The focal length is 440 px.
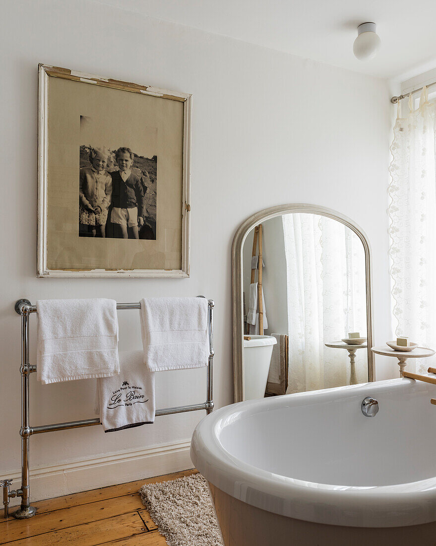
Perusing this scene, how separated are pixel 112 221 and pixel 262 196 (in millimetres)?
878

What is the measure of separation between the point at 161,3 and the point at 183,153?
2.29 feet

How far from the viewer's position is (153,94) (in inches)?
86.5

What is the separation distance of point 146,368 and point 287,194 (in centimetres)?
130

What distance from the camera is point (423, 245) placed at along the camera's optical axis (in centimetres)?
282

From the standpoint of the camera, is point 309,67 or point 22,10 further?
point 309,67

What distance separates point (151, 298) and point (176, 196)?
22.1 inches

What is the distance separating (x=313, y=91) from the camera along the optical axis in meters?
2.71

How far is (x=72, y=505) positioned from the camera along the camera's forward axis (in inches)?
75.6

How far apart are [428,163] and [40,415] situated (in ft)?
8.68

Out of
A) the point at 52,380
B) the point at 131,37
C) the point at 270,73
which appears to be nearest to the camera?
the point at 52,380

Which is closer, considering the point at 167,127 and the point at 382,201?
the point at 167,127

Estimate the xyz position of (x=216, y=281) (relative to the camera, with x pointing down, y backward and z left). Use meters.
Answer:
(0.05, -2.38, 0.01)

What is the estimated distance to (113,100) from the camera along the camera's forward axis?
6.95 feet

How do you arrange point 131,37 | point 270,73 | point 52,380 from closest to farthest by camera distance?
point 52,380 < point 131,37 < point 270,73

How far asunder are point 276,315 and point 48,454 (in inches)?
52.1

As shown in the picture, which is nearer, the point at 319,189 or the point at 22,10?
the point at 22,10

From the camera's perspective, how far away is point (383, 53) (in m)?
2.62

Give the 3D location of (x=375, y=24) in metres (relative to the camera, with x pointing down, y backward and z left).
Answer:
(-1.28, -2.29, -0.81)

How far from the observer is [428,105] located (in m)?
2.77

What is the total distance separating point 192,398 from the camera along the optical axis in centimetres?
231

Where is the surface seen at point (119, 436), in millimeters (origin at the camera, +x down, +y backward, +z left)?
(787, -2139, 475)

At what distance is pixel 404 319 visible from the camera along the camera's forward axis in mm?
2871
